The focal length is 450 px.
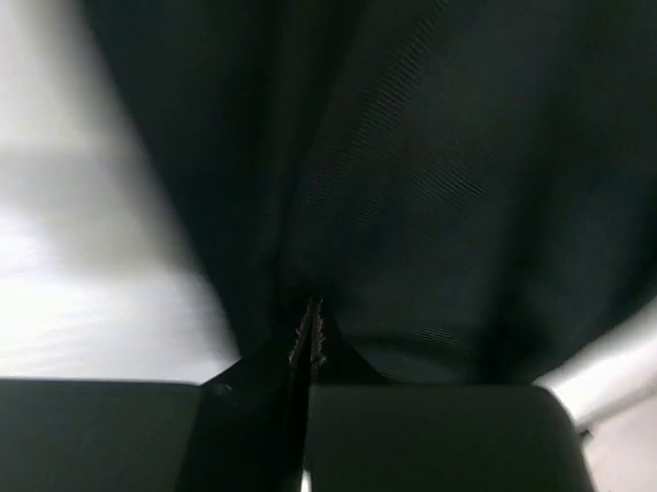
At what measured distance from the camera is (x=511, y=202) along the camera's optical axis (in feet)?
0.525

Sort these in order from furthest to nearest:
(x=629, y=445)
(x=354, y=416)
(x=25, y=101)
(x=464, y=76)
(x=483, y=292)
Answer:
(x=629, y=445)
(x=483, y=292)
(x=464, y=76)
(x=25, y=101)
(x=354, y=416)

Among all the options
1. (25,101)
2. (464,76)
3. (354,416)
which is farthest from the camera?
(464,76)

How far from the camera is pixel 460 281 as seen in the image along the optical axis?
17.2cm

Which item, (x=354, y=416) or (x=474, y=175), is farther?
(x=474, y=175)

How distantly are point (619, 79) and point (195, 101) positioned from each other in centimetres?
13.7

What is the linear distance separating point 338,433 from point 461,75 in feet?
0.392

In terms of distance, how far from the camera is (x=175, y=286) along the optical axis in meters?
0.151

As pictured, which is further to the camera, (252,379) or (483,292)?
(483,292)

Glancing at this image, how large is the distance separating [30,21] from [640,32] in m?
0.168

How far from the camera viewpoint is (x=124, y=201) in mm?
127

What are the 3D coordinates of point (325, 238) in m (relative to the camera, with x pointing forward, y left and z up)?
(0.138, 0.001, 0.002)

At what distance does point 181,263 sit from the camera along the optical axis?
14.1 centimetres

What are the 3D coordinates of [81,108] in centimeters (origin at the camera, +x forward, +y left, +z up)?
(10.8, 5.9, 3.3)

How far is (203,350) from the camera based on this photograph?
172mm

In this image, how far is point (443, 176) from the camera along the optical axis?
0.470 ft

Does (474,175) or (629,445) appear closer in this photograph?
(474,175)

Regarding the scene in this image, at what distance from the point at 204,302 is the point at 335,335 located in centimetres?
6.3

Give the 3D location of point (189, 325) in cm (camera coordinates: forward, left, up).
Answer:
(16.2, 5.0, -2.9)

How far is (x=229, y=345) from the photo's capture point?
0.171 meters

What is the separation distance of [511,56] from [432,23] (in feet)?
0.105

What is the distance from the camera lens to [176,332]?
6.34 inches

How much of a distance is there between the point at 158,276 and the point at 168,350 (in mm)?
33
